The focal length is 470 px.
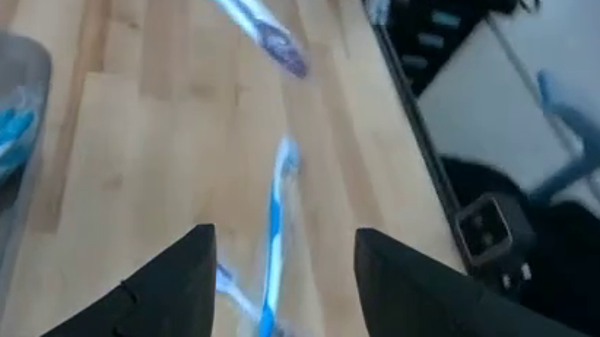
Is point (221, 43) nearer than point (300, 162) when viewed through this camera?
No

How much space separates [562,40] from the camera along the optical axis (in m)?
2.84

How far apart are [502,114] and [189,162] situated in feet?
6.99

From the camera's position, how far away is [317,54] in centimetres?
51.7

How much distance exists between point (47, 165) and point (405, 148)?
32.3 cm

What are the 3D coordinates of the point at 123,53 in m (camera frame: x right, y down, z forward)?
(-0.158, -0.103, 0.406)

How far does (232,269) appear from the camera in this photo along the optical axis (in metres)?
0.32

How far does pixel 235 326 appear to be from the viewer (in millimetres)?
299

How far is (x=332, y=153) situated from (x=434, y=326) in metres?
0.36

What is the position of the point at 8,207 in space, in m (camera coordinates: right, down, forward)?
(-0.186, 0.025, 0.281)

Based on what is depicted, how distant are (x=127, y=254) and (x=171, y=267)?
238 millimetres

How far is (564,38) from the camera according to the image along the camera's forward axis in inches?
112.63

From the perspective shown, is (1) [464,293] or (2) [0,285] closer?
(1) [464,293]

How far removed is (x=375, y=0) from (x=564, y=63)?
7.951ft

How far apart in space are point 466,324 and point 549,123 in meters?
2.53

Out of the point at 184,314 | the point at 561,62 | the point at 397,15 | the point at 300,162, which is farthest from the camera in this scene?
the point at 561,62

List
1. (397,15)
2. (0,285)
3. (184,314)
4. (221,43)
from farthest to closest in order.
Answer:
(397,15) → (221,43) → (0,285) → (184,314)

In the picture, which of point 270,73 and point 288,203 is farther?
point 270,73

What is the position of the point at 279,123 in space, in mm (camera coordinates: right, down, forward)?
(-20, -41, 428)

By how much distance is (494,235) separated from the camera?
0.39 m

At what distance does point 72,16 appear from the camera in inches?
16.05

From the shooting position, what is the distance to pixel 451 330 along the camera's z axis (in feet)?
0.23

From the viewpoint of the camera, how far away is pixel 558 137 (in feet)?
7.49
